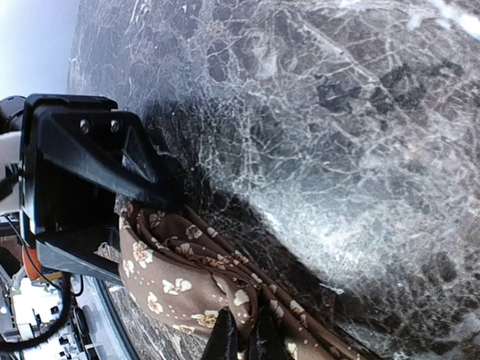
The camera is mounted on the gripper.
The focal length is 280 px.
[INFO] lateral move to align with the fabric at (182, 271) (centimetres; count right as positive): -2.0
